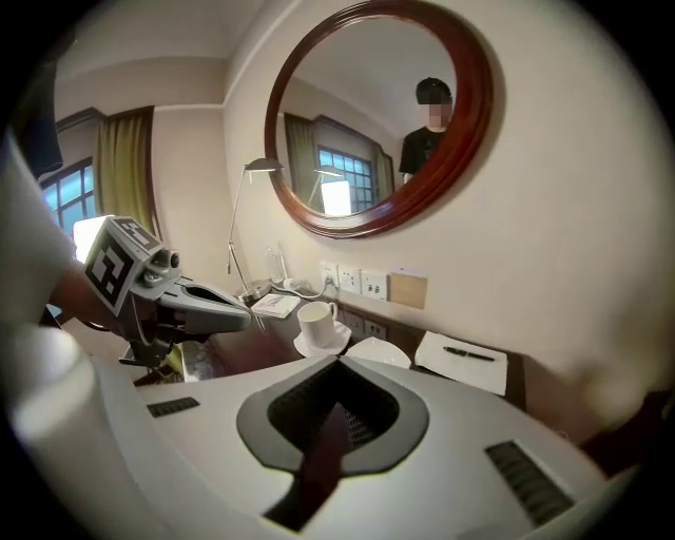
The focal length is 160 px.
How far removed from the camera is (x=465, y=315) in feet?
1.040

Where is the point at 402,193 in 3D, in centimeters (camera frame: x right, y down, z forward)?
(13.6, -17.3, 31.1)

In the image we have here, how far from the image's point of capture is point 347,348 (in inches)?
14.79

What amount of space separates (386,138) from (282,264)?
72.8cm

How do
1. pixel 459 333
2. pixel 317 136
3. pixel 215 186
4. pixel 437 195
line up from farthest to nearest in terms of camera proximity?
pixel 215 186 → pixel 317 136 → pixel 459 333 → pixel 437 195

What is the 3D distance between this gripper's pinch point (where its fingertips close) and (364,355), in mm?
281

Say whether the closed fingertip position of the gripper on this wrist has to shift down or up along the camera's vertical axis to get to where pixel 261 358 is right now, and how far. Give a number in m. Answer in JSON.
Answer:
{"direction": "down", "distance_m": 0.176}

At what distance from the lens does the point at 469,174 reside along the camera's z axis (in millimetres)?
223

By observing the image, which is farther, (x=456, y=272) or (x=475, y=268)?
(x=456, y=272)

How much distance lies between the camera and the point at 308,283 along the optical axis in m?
0.722

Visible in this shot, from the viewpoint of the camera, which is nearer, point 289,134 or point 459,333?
point 459,333

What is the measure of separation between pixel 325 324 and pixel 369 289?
0.629 feet

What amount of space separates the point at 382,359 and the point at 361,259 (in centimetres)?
28.0

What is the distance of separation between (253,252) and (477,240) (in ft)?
4.119

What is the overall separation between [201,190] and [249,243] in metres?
0.580

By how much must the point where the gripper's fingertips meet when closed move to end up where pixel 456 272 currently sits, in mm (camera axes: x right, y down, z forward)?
(266, -54, 201)

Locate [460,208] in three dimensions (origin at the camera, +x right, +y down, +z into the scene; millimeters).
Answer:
(241, -130, 260)

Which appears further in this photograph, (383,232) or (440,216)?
(383,232)

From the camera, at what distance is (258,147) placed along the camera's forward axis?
64.5 centimetres

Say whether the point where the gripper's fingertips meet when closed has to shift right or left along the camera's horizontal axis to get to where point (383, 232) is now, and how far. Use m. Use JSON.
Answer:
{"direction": "right", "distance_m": 0.117}

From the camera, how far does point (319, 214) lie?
1.647ft

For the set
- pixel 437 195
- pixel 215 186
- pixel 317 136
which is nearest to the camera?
pixel 437 195

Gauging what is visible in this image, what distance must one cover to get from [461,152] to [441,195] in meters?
0.091

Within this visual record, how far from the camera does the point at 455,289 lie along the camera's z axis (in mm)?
319

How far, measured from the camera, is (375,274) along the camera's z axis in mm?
454

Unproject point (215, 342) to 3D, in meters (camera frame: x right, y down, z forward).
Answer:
(-0.419, 0.234, 0.432)

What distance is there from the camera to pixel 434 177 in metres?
0.253
